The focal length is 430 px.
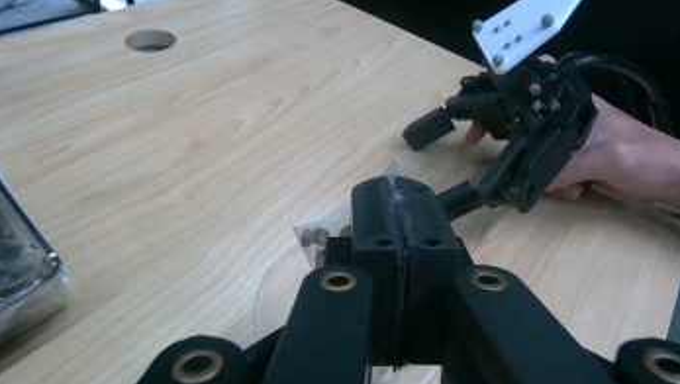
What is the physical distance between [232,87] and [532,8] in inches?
10.37

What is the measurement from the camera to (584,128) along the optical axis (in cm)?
27.7

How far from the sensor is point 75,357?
8.67 inches

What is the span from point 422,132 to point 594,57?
13.9 centimetres

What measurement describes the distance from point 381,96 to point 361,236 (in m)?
0.353

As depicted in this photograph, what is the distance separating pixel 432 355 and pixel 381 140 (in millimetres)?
301

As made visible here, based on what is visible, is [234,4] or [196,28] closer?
[196,28]

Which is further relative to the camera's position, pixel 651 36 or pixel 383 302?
pixel 651 36

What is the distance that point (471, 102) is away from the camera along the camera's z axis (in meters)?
0.329

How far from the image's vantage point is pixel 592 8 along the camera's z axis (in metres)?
0.980

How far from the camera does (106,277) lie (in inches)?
10.01

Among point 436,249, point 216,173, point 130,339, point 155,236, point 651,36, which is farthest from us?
point 651,36

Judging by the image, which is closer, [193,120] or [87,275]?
[87,275]

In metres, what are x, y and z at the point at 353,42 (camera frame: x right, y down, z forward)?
(0.016, -0.173, 0.495)

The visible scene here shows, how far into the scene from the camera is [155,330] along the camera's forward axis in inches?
9.25

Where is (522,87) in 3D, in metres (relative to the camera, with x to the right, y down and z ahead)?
(0.116, -0.066, 0.267)

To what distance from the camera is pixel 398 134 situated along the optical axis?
0.383m

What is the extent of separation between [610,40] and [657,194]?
855mm

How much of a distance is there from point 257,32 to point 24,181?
0.284m

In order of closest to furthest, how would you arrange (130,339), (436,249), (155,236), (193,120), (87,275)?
(436,249) → (130,339) → (87,275) → (155,236) → (193,120)

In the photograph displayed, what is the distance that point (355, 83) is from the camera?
43.4 centimetres

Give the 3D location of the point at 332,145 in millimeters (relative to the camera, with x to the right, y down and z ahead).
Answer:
(-6, -39, 361)

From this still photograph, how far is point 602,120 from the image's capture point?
0.962ft
